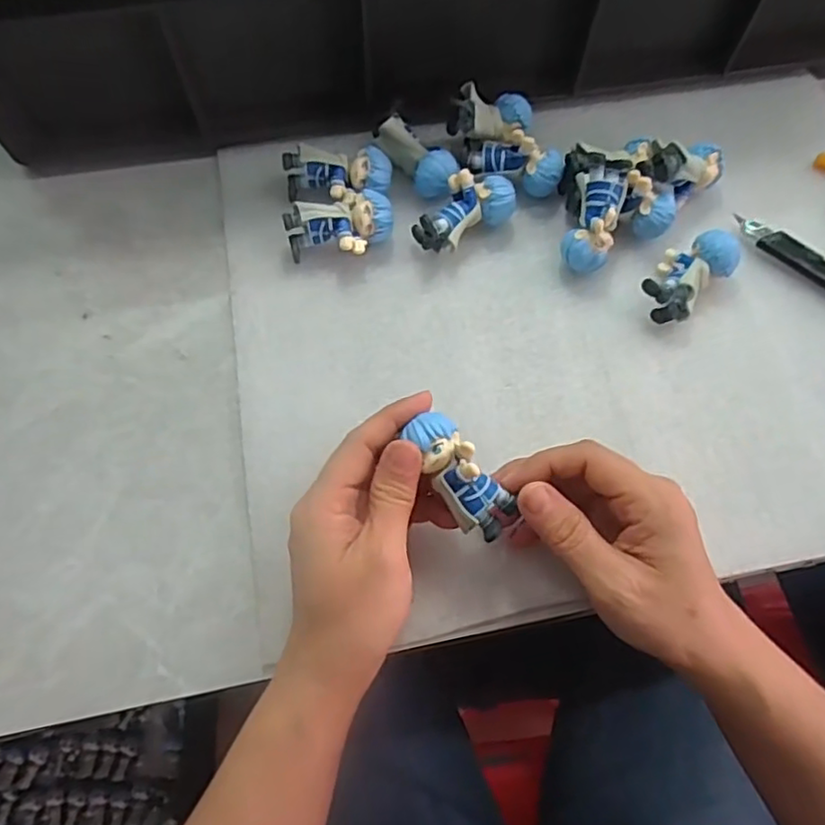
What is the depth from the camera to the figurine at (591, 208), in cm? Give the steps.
Edge pixels: (602, 150), (574, 273)
Real size across the line of sight ≈ 7.4 cm
Size in pixels = √((602 − 574)² + (273 − 150)²) = 126 px
Focal length ≈ 640 px
Distance = focal length × real size ÷ size in pixels = 640 × 7.4 ÷ 126 = 37.6 cm
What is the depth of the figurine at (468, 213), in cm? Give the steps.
Edge pixels: (411, 233), (511, 182)
Real size across the line of sight ≈ 6.6 cm
Size in pixels = √((511 − 411)² + (233 − 182)²) = 112 px
Distance = focal length × real size ÷ size in pixels = 640 × 6.6 ÷ 112 = 37.7 cm
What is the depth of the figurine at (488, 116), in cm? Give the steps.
Edge pixels: (449, 111), (531, 111)
Real size across the line of sight ≈ 5.0 cm
Size in pixels = 531 − 449 = 82 px
Distance = focal length × real size ÷ size in pixels = 640 × 5.0 ÷ 82 = 39.0 cm
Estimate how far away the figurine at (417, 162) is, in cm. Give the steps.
Edge pixels: (386, 118), (448, 192)
Real size across the line of sight ≈ 5.9 cm
Size in pixels = √((448 − 386)² + (192 − 118)²) = 97 px
Distance = focal length × real size ÷ size in pixels = 640 × 5.9 ÷ 97 = 38.9 cm
